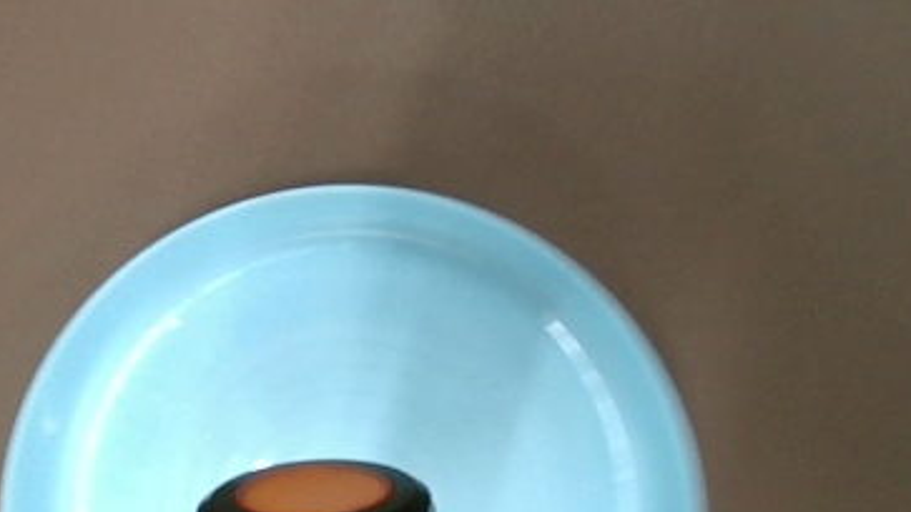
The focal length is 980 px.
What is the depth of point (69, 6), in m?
0.272
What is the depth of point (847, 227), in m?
0.271
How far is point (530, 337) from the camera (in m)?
0.264
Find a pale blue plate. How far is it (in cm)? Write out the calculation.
Pixel: (402, 330)
Endpoints: (18, 423), (701, 486)
Size in the image = sqrt((701 - 18)**2 + (486 - 423)**2) = 686 px
Real size ~ 18.1 cm
Depth = focal length * real size / size in the image = 980 * 18.1 / 686 = 25.9 cm
